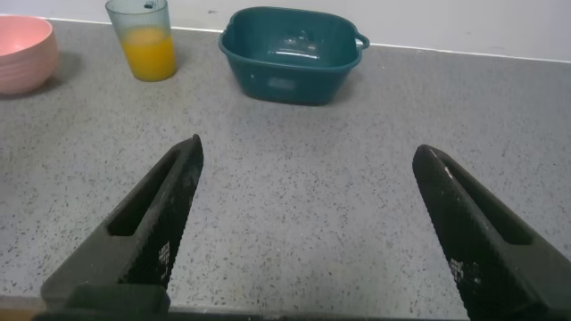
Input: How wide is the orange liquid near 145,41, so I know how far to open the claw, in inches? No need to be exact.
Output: 3
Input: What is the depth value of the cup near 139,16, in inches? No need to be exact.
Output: 16
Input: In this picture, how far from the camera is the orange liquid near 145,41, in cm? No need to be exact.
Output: 43
